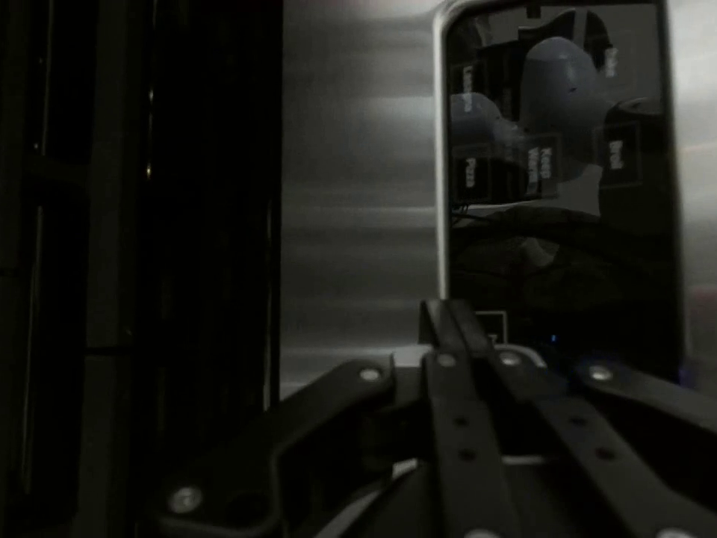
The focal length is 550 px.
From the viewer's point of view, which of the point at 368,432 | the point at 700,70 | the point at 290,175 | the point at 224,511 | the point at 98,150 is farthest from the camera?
the point at 98,150

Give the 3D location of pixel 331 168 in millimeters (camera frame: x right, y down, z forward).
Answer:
(-10, -36, 199)

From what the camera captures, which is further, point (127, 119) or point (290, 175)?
point (127, 119)

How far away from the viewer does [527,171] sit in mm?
172

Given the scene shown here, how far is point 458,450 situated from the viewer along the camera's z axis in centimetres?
8.9

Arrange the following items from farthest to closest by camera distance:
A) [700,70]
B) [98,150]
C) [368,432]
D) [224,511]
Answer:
[98,150] → [700,70] → [368,432] → [224,511]

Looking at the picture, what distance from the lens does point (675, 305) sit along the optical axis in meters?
0.153

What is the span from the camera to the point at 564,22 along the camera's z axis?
17.0cm

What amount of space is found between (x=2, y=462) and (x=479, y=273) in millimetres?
184

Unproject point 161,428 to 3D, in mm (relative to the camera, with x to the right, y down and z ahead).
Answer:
(-90, 73, 247)

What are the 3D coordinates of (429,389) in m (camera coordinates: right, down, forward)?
(0.014, 0.024, 0.111)

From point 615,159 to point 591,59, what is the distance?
32 mm

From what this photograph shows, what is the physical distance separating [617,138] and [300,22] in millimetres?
121

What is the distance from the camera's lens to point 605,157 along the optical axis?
6.43 inches

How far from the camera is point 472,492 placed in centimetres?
7.8

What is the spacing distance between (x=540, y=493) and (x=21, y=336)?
199 mm

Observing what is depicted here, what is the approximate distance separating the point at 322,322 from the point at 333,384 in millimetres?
82

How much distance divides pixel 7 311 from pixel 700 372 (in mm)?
229

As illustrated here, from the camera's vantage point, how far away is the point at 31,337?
0.214 metres

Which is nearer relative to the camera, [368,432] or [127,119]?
[368,432]

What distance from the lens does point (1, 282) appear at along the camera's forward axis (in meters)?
0.200

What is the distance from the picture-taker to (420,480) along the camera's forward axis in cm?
8.9

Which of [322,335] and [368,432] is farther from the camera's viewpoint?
[322,335]
